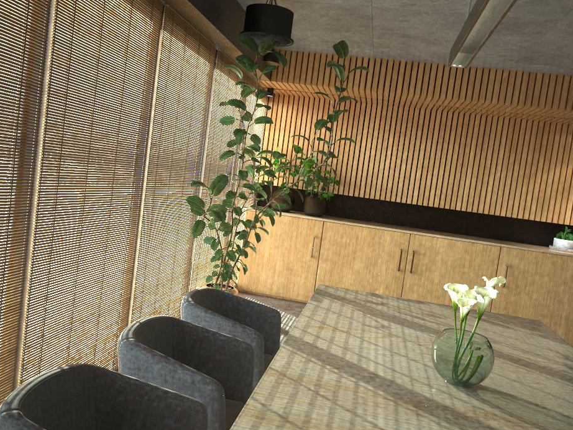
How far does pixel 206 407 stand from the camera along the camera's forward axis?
2584 mm

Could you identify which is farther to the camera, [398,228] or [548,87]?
[398,228]

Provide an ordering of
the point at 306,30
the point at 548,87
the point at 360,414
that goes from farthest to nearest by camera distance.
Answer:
the point at 548,87 > the point at 306,30 > the point at 360,414

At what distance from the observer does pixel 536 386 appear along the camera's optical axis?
2.83 metres

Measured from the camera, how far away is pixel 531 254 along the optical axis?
24.8ft

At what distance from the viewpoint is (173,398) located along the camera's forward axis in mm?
2319

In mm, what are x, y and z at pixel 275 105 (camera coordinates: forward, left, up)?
(8643, 171, 1709)

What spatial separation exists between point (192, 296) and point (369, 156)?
5480mm

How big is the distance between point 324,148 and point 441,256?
7.83 feet

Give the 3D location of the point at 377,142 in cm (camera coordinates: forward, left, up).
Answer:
(862, -142, 113)

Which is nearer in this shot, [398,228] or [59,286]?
[59,286]

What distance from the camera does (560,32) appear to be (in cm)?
526

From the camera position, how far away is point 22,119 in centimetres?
302

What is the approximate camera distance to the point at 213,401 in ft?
8.42

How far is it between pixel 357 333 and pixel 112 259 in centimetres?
195

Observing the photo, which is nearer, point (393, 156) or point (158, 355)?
point (158, 355)

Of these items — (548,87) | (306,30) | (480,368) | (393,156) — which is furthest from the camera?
(393,156)

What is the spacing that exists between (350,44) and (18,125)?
4599 millimetres

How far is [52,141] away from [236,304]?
173 cm

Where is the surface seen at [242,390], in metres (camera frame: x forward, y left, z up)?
(3.18, 0.26, -1.02)

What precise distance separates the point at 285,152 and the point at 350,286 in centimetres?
231

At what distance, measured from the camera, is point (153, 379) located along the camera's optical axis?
265 cm

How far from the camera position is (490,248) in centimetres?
765
